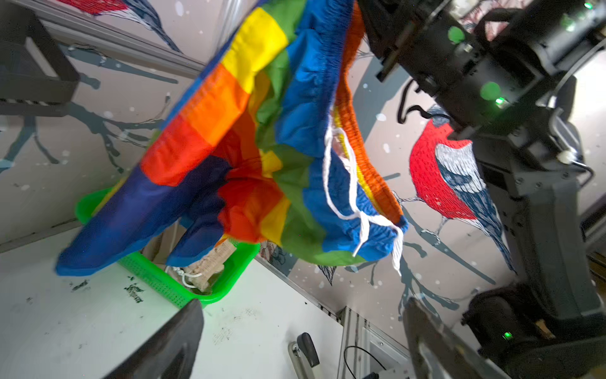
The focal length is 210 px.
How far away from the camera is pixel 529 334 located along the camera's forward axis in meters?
0.26

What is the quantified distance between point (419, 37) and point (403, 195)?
444mm

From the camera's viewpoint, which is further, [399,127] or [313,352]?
[399,127]

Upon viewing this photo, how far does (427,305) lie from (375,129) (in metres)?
0.52

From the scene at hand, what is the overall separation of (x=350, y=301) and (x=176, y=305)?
1.718 feet

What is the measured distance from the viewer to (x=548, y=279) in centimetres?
23.7

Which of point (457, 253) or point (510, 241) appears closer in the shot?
point (510, 241)

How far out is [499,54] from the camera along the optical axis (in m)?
0.20

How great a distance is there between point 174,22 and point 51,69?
30.4cm

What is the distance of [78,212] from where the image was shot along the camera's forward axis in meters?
0.43

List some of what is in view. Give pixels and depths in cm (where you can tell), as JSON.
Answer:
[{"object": "white woven drawstring", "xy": [364, 226]}, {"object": "beige shorts", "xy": [210, 262], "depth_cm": 53.1}, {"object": "green basket", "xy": [157, 272], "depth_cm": 41.5}]

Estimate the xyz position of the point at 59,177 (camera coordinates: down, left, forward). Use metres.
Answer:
(-0.016, 0.537, 0.472)

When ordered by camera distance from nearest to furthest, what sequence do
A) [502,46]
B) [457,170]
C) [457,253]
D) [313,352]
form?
[502,46] → [313,352] → [457,170] → [457,253]

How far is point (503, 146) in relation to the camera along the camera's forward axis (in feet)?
0.69

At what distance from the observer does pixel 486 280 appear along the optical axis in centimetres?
57.8

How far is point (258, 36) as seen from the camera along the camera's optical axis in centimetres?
16.2

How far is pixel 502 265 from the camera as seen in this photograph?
1.827ft

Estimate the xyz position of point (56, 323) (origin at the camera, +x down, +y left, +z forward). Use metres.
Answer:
(0.221, 0.419, 0.364)
